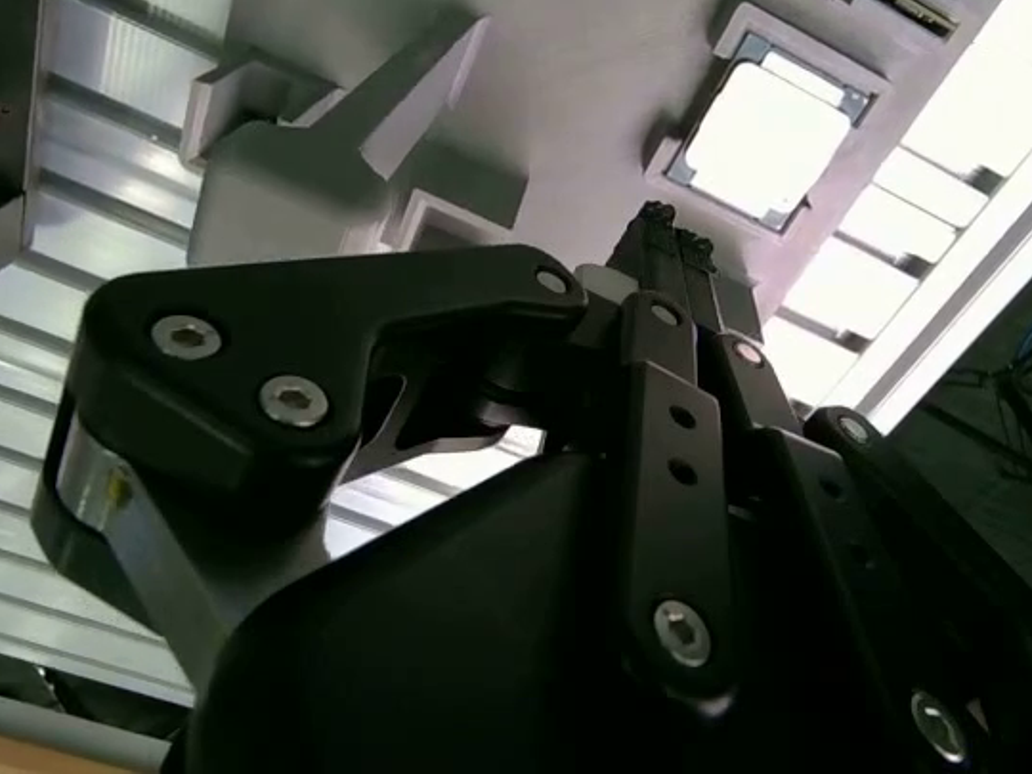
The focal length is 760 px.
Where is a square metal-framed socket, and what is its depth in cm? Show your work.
Location: (790, 100)
Edge pixels: (721, 210), (814, 39)
Span in the image = √((814 − 721)² + (210 − 39)²) = 195 px
Physical span ≈ 6.2 cm
Distance = focal length × physical span ÷ span in the image = 760 × 6.2 ÷ 195 = 24.2 cm
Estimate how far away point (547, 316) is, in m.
0.107
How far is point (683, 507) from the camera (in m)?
0.078
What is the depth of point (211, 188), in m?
0.126
